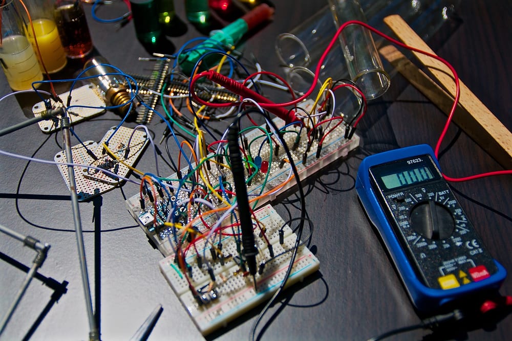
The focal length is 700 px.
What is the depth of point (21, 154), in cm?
59.3
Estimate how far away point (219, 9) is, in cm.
71.8
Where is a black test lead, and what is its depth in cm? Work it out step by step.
Location: (242, 201)
Endpoints: (230, 126), (255, 290)
Apparent size = sqrt((255 - 230)**2 + (290 - 126)**2) = 166 px
Actual size ~ 10.9 cm
Depth = focal length * actual size / apparent size = 700 * 10.9 / 166 = 46.0 cm
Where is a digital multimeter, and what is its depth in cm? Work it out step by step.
Location: (424, 227)
Endpoints: (378, 154), (467, 295)
Apparent size = sqrt((467 - 378)**2 + (295 - 154)**2) = 167 px
Actual size ~ 12.4 cm
Depth = focal length * actual size / apparent size = 700 * 12.4 / 167 = 52.0 cm
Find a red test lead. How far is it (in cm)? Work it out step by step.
Location: (245, 94)
Endpoints: (197, 75), (298, 119)
Apparent size = sqrt((298 - 197)**2 + (119 - 75)**2) = 110 px
Actual size ~ 8.6 cm
Depth = focal length * actual size / apparent size = 700 * 8.6 / 110 = 54.7 cm
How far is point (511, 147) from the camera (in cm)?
57.3
